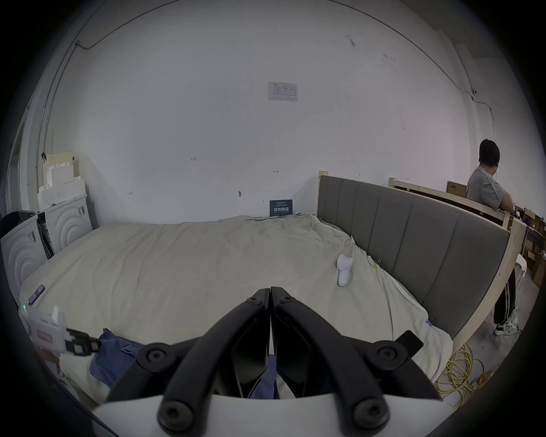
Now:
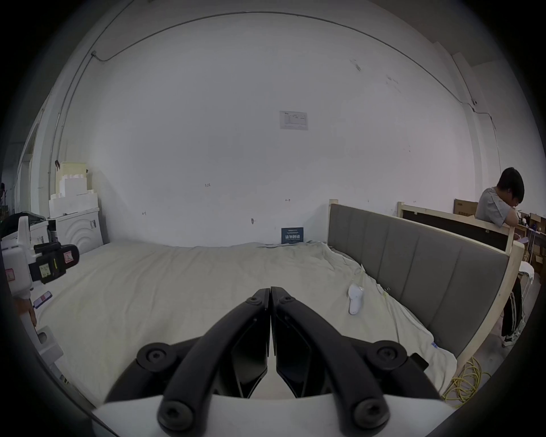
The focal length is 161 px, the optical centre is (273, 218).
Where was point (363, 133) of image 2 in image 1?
[355, 106]
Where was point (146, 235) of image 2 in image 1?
[133, 215]
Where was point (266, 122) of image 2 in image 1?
[253, 93]
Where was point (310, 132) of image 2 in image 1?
[299, 103]
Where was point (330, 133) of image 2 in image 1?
[320, 104]
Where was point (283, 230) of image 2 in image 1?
[272, 202]
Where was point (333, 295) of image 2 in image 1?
[321, 266]
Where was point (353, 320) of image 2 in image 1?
[342, 292]
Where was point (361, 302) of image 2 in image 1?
[351, 273]
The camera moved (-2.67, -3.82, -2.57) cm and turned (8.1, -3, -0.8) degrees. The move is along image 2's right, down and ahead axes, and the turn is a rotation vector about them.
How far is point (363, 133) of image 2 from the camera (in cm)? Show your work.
In image 1: (355, 106)
Lens distortion: too large to triangulate
Estimated depth ~ 117.6 cm
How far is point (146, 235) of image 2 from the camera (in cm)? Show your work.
In image 1: (133, 215)
Lens distortion: too large to triangulate
Estimated depth ~ 117.2 cm
